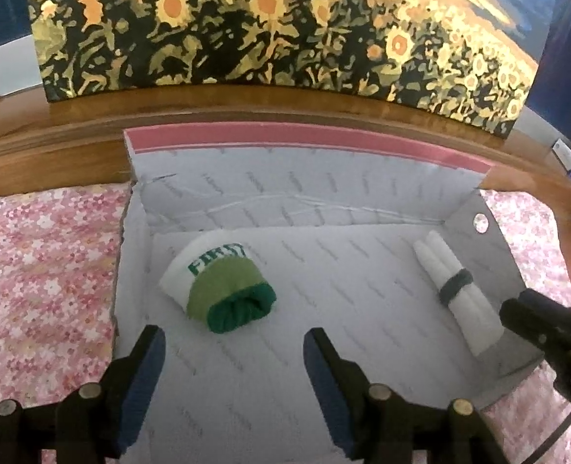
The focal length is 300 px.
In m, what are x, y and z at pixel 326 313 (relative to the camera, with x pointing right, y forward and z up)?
(0.027, 0.189, -0.052)

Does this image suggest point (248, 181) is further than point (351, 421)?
Yes

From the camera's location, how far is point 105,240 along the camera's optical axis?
0.607 ft

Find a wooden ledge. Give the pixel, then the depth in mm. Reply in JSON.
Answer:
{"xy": [0, 142], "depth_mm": 134}

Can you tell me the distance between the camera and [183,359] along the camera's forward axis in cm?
15.1

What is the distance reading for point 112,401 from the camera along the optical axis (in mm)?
61

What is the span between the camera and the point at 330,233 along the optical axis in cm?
23.2

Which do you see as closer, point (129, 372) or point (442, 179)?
point (129, 372)

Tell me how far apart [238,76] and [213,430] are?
231 millimetres

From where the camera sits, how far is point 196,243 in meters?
0.167

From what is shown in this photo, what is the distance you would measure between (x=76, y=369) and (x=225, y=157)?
15.6 centimetres

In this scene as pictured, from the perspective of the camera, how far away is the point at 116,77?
16.8cm

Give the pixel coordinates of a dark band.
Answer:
[455, 284]

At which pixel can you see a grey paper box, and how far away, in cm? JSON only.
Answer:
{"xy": [294, 196], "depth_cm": 20.8}

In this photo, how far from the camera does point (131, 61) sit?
0.164 metres

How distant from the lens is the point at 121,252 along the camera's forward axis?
13.0 cm

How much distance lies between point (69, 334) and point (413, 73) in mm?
333

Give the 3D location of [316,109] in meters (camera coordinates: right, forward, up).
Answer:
(0.025, 0.206, 0.089)

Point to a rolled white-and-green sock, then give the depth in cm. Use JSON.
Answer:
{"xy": [220, 284], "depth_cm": 14.7}

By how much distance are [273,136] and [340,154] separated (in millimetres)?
47

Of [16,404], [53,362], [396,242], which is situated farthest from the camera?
[396,242]
